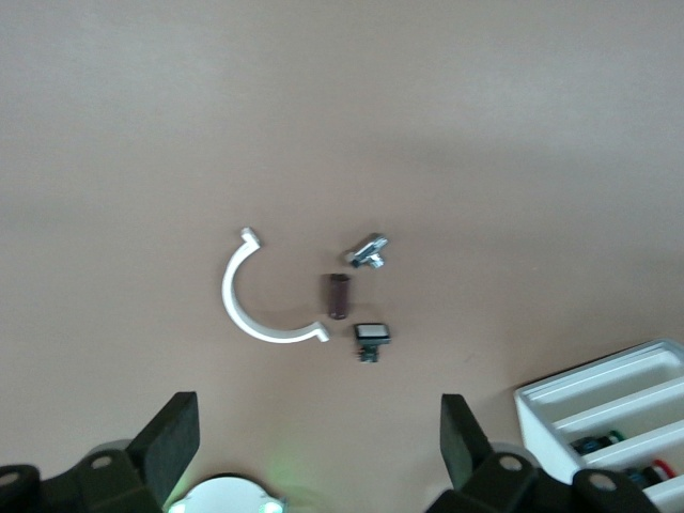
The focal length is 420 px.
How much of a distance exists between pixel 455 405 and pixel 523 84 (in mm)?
518

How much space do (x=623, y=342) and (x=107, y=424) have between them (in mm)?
864

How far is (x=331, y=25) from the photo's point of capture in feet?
1.576

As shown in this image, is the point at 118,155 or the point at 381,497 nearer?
the point at 118,155

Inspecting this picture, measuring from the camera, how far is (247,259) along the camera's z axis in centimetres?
57.1

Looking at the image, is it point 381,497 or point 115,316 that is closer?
point 115,316

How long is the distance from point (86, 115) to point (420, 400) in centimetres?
63.1

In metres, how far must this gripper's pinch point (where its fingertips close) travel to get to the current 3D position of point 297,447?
0.599

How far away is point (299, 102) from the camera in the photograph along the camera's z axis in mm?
507

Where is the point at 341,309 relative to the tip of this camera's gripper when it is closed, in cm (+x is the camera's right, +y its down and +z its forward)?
(0.5, 0.6, 42.6)

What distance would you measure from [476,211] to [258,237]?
0.307 m

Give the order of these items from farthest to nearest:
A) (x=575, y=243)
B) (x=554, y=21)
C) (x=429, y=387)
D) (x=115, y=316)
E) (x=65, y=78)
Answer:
1. (x=429, y=387)
2. (x=575, y=243)
3. (x=115, y=316)
4. (x=554, y=21)
5. (x=65, y=78)

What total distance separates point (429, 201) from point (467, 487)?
502mm

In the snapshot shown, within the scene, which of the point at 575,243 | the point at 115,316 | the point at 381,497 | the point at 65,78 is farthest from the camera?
the point at 381,497

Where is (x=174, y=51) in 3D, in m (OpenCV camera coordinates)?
(-0.196, -0.240, 0.471)

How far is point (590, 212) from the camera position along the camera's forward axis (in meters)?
0.611

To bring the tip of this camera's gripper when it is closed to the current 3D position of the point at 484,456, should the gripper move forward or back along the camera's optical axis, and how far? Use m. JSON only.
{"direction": "back", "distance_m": 0.050}

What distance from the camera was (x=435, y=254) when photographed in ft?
1.984

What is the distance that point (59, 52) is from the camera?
0.457 m

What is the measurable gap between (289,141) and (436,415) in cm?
51.4

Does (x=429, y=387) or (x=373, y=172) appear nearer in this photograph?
(x=373, y=172)

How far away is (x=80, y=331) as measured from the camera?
22.84 inches

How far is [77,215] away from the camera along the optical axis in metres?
0.522

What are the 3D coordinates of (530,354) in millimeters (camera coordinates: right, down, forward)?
(312, 157, 694)

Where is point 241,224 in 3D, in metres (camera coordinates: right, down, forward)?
(-0.139, -0.048, 0.553)

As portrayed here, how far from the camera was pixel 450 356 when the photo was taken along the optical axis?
67.3 cm

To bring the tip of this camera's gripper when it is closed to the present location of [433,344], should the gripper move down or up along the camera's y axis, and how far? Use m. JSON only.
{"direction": "down", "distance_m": 0.071}
